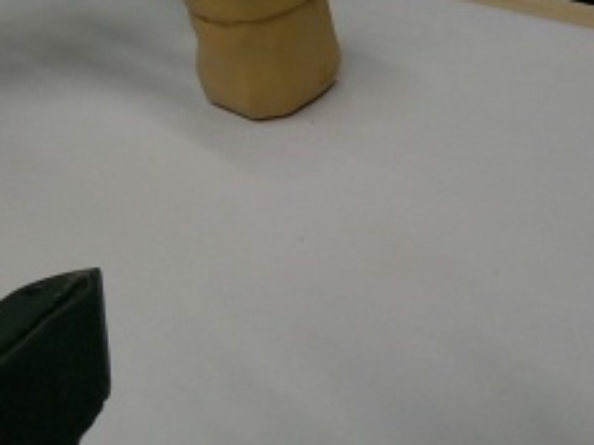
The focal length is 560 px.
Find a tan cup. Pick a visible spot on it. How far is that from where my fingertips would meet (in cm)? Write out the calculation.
Where the fingertips would meet: at (367, 276), depth ≈ 11.2 cm
Tan cup: at (261, 19), depth ≈ 28.1 cm
Forward = object depth - fingertip depth = 28.1 - 11.2 = 16.9 cm
Right of the fingertips ≈ -4.0 cm
Down from the fingertips ≈ -12.0 cm
Total distance = sqrt(forward^2 + right^2 + down^2) = sqrt(16.9^2 + (-4.0)^2 + (-12.0)^2) = 21.1 cm
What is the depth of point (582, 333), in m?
0.20
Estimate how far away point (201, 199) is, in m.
0.27
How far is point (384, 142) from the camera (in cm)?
29.6
